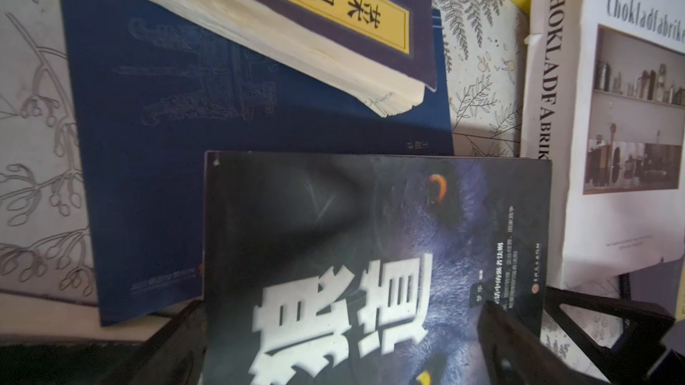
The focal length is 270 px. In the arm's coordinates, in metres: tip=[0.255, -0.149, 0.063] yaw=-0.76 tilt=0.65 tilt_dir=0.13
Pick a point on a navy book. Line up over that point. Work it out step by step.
Navy book: pixel (174, 92)
Spot straight below the gripper: (315, 286)
Gap right in the image ≈ -0.055 m
Gap up in the image ≈ 0.079 m
Image right, in the arm's axes = (cos(yaw), sin(yaw)) = (cos(-0.76), sin(-0.76)) = (0.725, -0.689)
Image up, in the arm's axes = (-sin(yaw), cos(yaw)) = (0.689, 0.725)
Move = gap right × image right + gap up × image up = -0.055 × (0.725, -0.689) + 0.079 × (0.689, 0.725) = (0.015, 0.095) m
Goal = tip + move = (0.255, -0.149) + (0.015, 0.095) = (0.270, -0.054) m
Length of the move = √(0.015² + 0.095²) = 0.096 m
Lined up before the move (within 0.02 m)? 0.096 ≥ 0.02, so no
